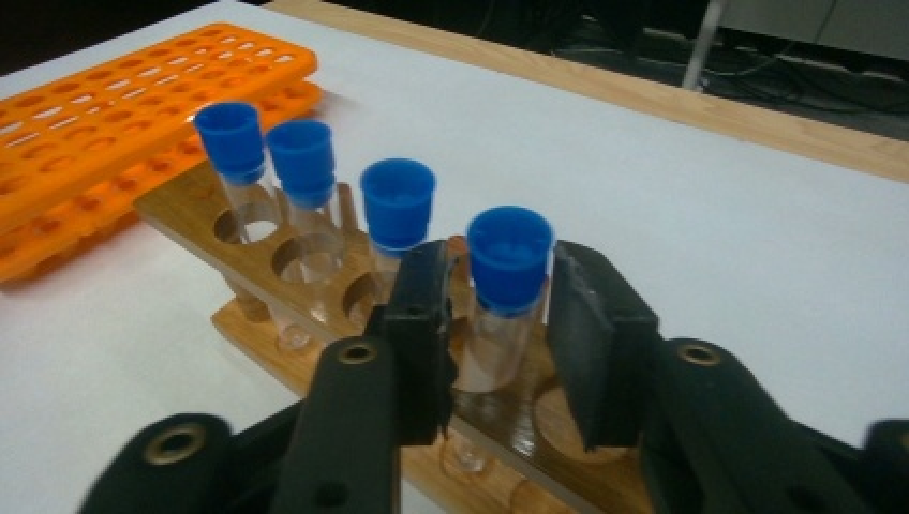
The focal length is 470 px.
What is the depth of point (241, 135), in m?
0.12
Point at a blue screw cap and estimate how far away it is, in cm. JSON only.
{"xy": [299, 140], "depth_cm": 11.9}
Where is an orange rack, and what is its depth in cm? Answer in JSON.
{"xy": [99, 138], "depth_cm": 26.9}
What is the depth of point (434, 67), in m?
0.42
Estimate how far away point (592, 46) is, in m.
1.92
